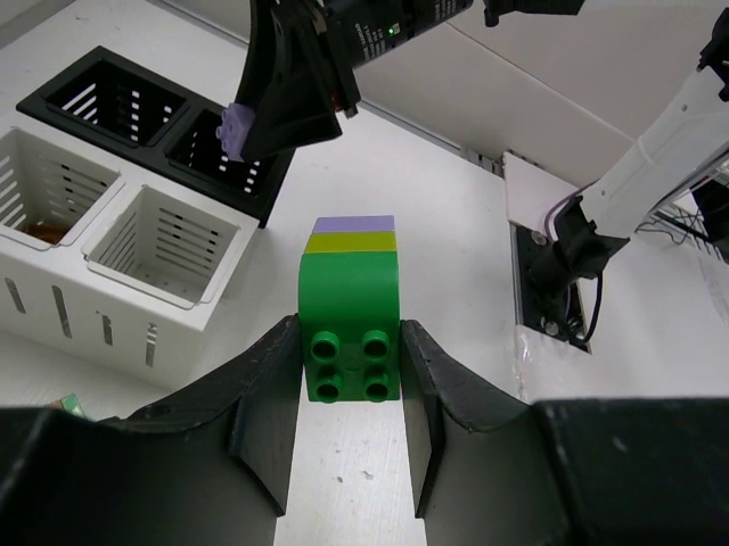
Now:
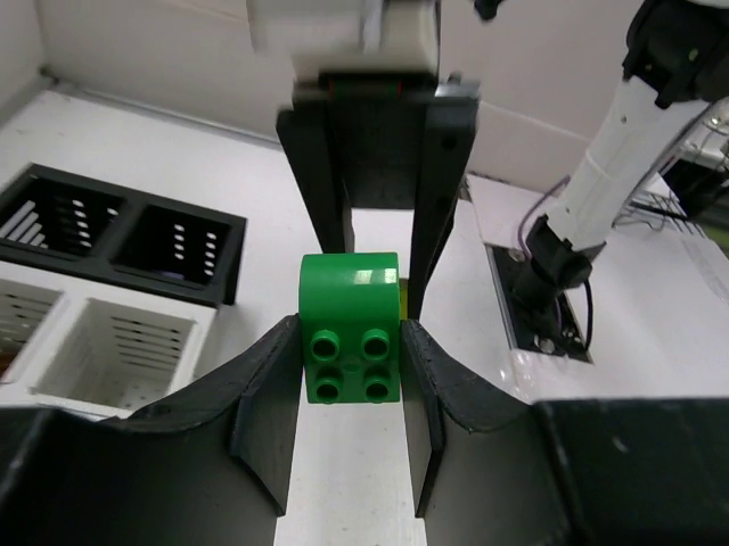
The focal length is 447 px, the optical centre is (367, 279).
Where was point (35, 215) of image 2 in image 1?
[94, 98]
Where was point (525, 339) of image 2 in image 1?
[532, 319]
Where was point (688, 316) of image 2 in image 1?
[689, 330]
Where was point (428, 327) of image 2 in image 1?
[443, 287]
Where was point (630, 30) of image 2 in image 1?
[717, 21]
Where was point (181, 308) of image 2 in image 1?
[227, 213]
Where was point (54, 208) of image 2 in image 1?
[115, 96]
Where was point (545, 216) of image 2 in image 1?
[579, 197]
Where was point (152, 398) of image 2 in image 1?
[179, 296]
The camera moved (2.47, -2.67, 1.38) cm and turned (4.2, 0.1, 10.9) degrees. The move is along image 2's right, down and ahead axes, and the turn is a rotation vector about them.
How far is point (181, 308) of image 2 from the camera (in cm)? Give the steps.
In image 1: (227, 213)
Lens distortion: small
With the camera's turn undone = (227, 213) rotated by (-4.2, -0.1, -10.9) degrees = (220, 273)
Parallax in x = 220 − 181 = 39 px
Pixels from centre = 220 − 367 = -147 px
Depth = (focal length × move right − pixels from centre × move ahead) ÷ parallax = (447 × 2.47 − (-147) × 1.38) ÷ 39 = (1104.09 − (-202.86)) ÷ 39 = 1306.95 ÷ 39 = 33.5 cm
